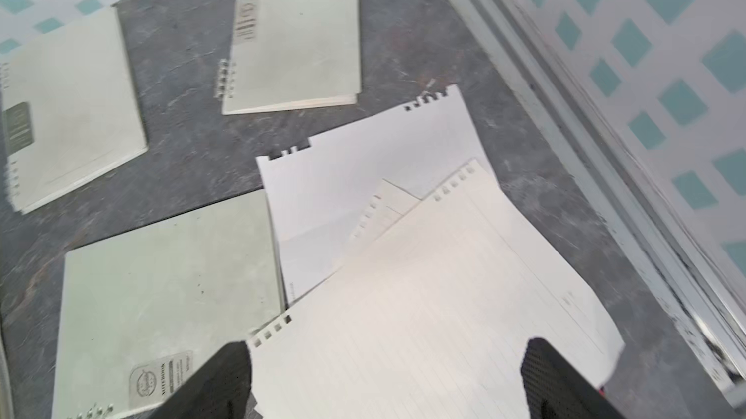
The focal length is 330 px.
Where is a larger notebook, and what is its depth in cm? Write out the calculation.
Pixel: (171, 290)
Edge pixels: (57, 347), (277, 274)
Size in pixels = √((277 − 57)² + (347 − 274)²) = 232 px
True size ≈ 17.7 cm
Depth = focal length × true size ÷ size in pixels = 330 × 17.7 ÷ 232 = 25.2 cm
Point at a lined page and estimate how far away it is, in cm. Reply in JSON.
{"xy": [397, 399], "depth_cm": 24.5}
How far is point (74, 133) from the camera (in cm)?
32.6
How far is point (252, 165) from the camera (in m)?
0.294
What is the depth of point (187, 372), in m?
0.241
